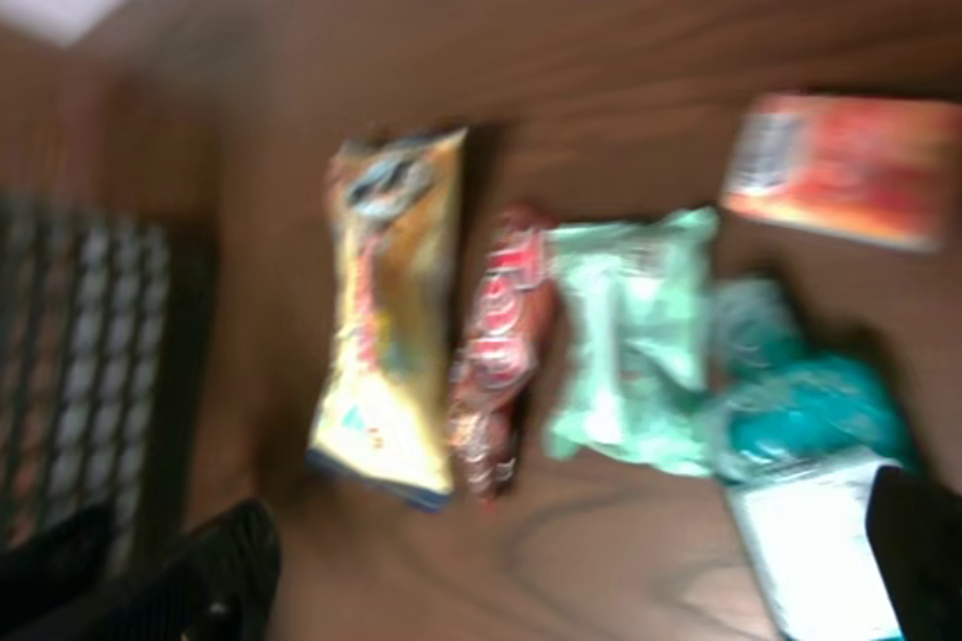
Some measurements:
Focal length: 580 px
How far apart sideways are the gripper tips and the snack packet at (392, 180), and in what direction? Left by 8.8 cm.
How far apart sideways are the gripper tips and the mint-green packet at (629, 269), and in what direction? Right by 3.3 cm.
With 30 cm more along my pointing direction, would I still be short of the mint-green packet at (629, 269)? No.
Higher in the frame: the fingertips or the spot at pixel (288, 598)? The fingertips.
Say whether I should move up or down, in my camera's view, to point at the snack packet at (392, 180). Up.
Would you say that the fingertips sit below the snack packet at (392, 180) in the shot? Yes.
